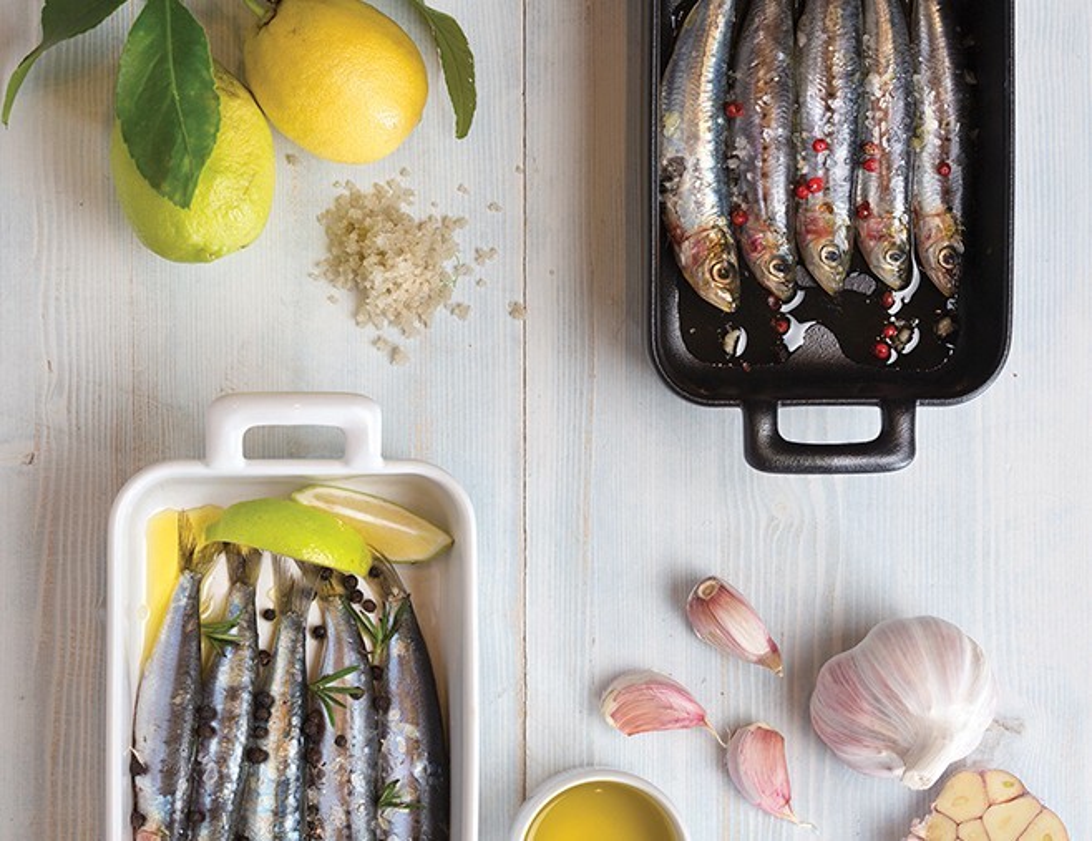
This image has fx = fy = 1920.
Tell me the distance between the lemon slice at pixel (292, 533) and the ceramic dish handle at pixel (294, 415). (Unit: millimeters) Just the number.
44
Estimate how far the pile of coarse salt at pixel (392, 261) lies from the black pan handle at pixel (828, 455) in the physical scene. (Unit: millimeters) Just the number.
167
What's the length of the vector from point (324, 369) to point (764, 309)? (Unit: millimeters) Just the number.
160
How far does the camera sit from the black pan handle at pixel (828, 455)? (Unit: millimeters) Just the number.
652
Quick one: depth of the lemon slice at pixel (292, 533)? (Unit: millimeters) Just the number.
645
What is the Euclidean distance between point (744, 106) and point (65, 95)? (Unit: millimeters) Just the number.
242
